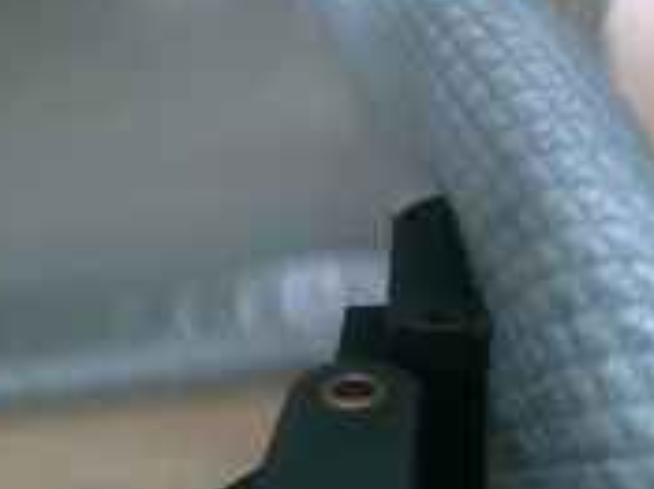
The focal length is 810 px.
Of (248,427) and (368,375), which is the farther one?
(248,427)

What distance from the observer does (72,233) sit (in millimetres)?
198

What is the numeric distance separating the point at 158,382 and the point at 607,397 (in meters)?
0.122

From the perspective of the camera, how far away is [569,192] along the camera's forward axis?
2.89 inches

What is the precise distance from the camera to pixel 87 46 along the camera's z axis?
236 millimetres

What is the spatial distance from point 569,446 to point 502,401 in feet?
0.040

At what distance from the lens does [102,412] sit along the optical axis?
0.170 metres

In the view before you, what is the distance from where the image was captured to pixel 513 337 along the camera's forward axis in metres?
0.077

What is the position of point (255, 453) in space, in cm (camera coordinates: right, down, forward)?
(-1.3, 4.0, 15.8)

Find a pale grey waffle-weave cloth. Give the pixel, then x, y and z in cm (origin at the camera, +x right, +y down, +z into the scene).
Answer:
[551,263], at (2.1, 0.2, 7.2)

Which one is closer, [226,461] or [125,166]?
[226,461]

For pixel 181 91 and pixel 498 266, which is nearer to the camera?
pixel 498 266

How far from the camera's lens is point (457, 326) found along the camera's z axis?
0.080 meters

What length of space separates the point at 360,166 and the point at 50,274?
0.074 metres

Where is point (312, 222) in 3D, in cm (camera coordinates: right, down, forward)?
(-0.3, -0.5, 18.5)

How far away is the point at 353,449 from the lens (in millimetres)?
68

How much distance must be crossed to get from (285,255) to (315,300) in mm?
14

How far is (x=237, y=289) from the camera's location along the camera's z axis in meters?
0.179
